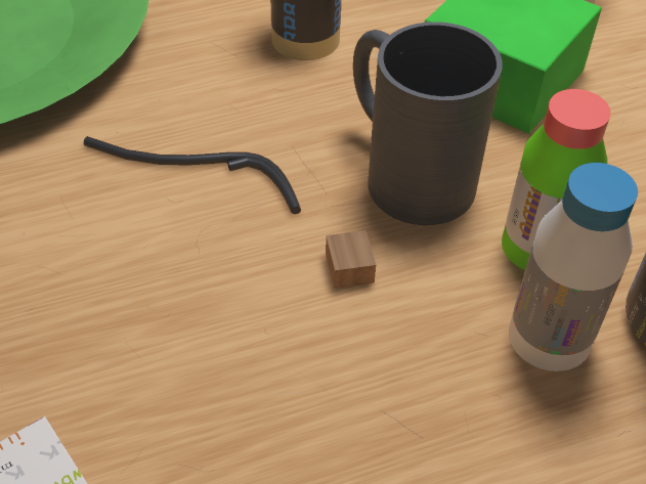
please estimate depth for pixel (545,189)
Tell me briefly.
Roughly 48.6 cm from the viewpoint.
Does the box near (524,38) sit beyond the 100 cm mark from the camera? Yes or no?
no
Less than 40 cm from the camera: is that where the block near (350,259) is? Yes or no?
no
What's the z-distance of the bottle near (553,165) from the camera? Answer in a sentence.
That's 47.6 cm.
If I'm looking through this camera, how far away is pixel (81,480)? Tell me briefly.
Estimated at 37.7 cm.
Camera-to-pixel (556,263) range? Tell me briefly.
Estimated at 43.4 cm.
Which is closer to where the photo was taken from, pixel (95,474) or pixel (33,480)? Answer in a sentence.
That's pixel (33,480).
How far is the box near (524,38) located from the bottle near (553,165)? Tell me briefly.
About 14.2 cm.
